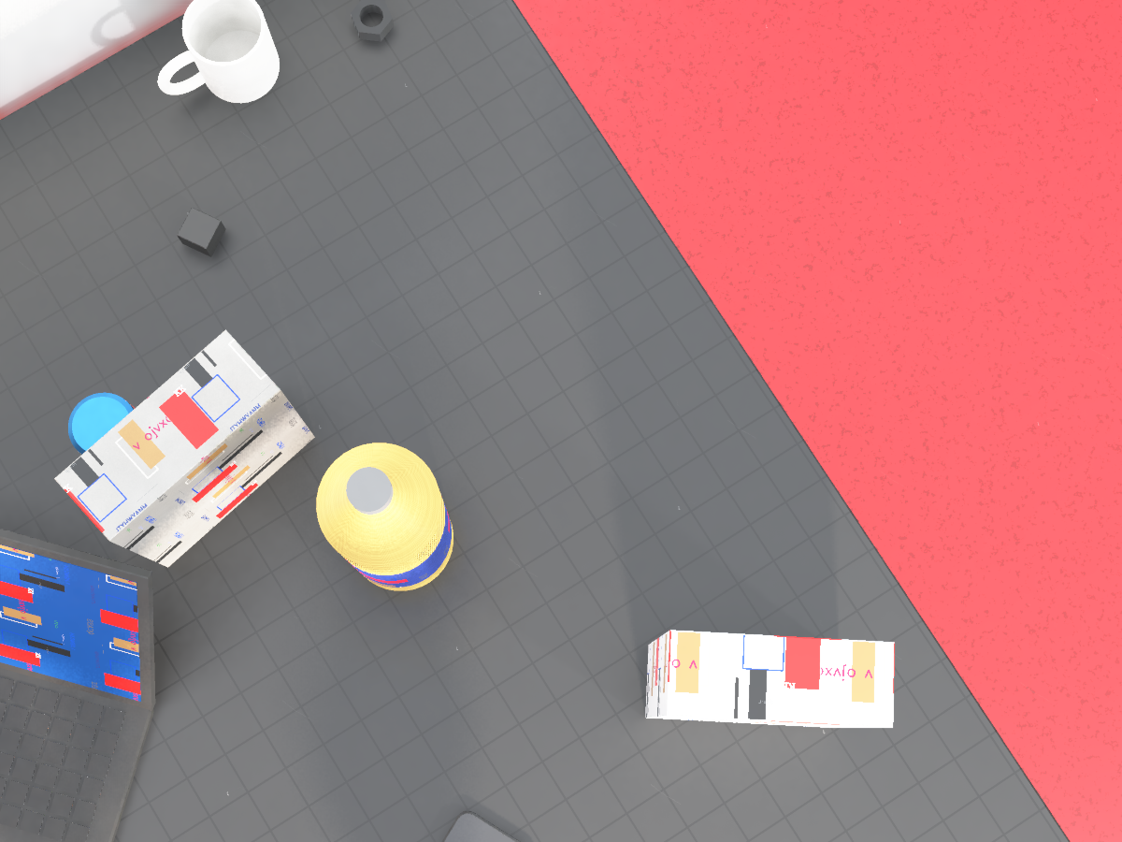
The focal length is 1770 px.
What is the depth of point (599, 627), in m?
1.48
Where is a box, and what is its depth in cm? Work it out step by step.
Position in the image: (187, 454)
Edges: (101, 531), (271, 381)
Size in pixels = √((271 − 101)² + (531 − 381)²) = 227 px
True size ≈ 16.2 cm
Distance from the camera = focal length × true size / size in pixels = 1770 × 16.2 / 227 = 126.3 cm
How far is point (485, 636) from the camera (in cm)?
147.4
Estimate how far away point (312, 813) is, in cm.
144.6
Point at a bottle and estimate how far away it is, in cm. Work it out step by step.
Position in the image: (385, 515)
Edges: (345, 558), (431, 472)
Size in pixels = √((431 − 345)² + (558 − 472)²) = 122 px
True size ≈ 8.5 cm
Distance from the camera = focal length × true size / size in pixels = 1770 × 8.5 / 122 = 123.3 cm
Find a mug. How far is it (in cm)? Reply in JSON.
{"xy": [223, 43], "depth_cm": 155.3}
